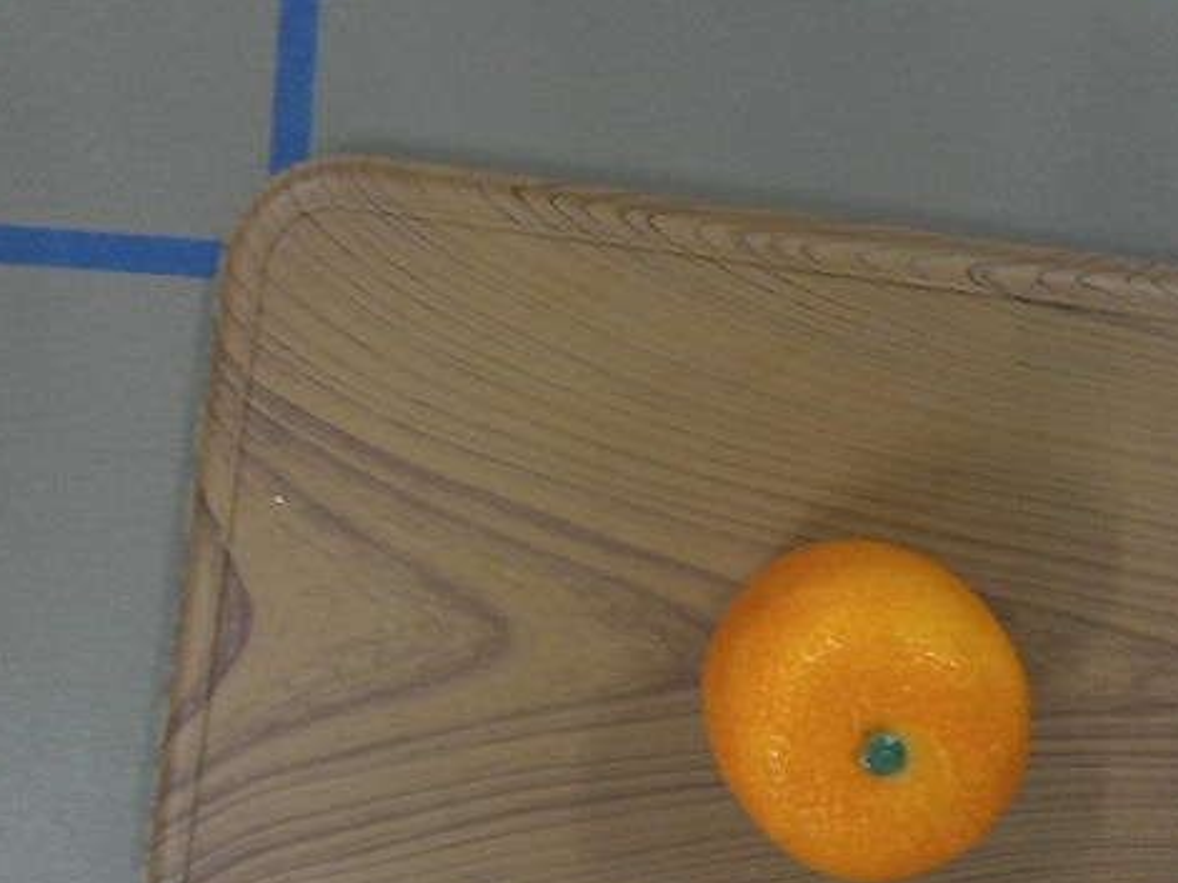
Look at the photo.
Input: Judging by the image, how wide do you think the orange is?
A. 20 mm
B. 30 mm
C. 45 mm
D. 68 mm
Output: D
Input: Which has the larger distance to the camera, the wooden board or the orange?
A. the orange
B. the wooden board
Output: B
